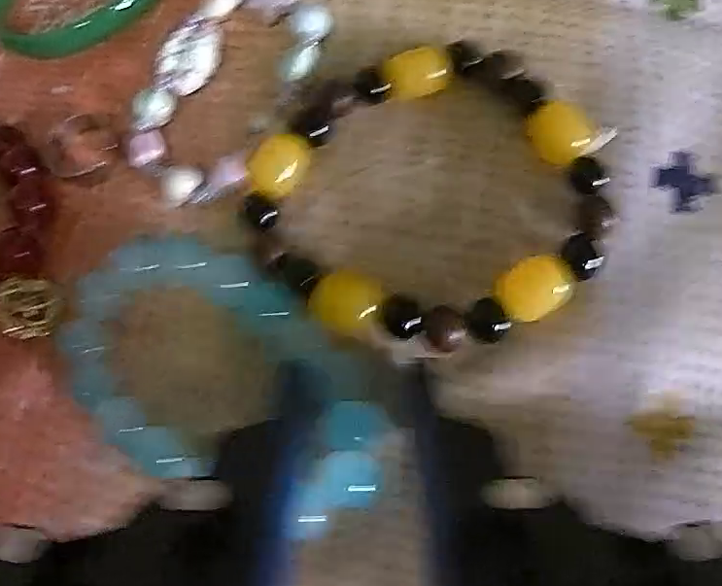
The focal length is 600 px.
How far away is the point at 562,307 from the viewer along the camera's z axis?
121 mm

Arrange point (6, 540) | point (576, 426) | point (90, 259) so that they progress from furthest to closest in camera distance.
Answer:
point (90, 259) > point (576, 426) > point (6, 540)

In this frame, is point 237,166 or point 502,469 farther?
point 237,166

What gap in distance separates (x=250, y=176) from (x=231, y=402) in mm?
52

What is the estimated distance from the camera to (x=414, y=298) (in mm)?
124

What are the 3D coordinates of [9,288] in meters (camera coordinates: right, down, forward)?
(-0.090, 0.000, 0.135)

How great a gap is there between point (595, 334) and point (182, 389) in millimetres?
89

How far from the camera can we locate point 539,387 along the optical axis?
0.117 meters

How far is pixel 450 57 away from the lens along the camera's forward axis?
13.7 centimetres

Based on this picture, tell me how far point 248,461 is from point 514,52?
0.115 metres

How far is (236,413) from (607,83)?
4.63 inches

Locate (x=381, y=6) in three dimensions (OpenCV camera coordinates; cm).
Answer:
(0.5, -7.7, 14.9)

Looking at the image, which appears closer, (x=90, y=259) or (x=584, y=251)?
(x=584, y=251)

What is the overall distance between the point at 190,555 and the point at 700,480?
0.099 metres

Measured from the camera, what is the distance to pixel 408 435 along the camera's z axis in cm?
11.9

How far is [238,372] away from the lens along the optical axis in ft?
0.417

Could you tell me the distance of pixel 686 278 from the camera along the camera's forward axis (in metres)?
0.119

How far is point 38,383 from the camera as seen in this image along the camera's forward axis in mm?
130

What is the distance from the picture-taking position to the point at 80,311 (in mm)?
135

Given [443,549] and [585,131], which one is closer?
[443,549]

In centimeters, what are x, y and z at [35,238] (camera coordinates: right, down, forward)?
(-8.6, -1.3, 14.0)

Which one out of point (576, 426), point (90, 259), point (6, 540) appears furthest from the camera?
point (90, 259)

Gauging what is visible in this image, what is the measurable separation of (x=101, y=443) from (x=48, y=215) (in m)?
0.063
